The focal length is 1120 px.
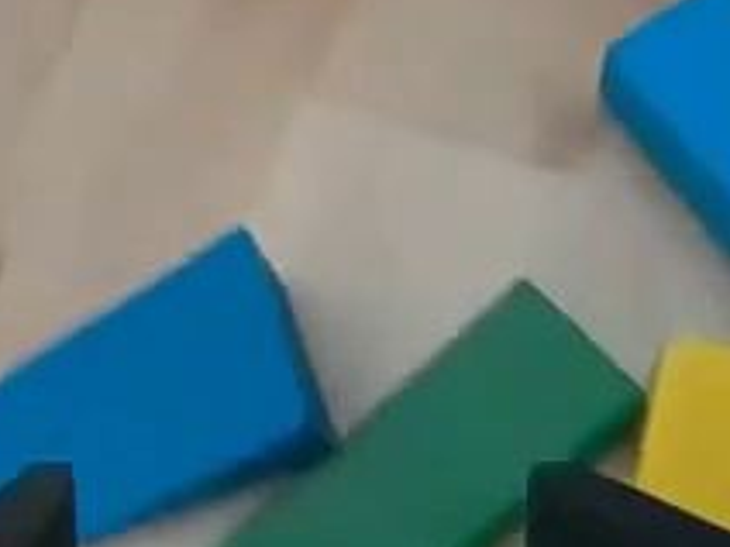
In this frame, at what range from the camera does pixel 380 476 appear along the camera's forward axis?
15.1 centimetres

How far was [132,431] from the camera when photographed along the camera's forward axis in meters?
0.16

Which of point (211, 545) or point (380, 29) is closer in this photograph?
point (211, 545)

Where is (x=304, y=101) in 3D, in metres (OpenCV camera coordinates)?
(-0.011, -0.028, 0.188)

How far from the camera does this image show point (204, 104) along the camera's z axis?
19.0cm

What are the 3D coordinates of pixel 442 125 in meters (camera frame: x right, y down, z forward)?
(0.011, -0.023, 0.184)

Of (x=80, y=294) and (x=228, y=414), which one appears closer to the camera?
(x=228, y=414)

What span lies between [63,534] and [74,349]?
2.86 inches

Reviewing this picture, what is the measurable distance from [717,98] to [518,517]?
0.211 feet

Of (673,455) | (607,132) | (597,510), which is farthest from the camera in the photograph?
(607,132)

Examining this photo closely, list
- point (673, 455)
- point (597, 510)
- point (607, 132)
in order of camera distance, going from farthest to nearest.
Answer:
point (607, 132), point (673, 455), point (597, 510)

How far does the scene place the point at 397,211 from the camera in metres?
0.18

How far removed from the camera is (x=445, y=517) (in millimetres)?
149

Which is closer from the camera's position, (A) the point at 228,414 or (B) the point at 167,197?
(A) the point at 228,414

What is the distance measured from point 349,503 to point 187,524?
0.03 m

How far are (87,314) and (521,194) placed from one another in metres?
0.07

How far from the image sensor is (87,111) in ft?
0.63

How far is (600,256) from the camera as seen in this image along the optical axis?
17.4 cm

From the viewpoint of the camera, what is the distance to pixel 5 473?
0.538 feet

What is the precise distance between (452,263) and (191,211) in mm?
44

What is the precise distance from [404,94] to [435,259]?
2.9 cm

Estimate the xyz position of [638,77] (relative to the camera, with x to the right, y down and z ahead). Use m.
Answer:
(0.038, -0.027, 0.167)

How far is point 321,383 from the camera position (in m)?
0.17
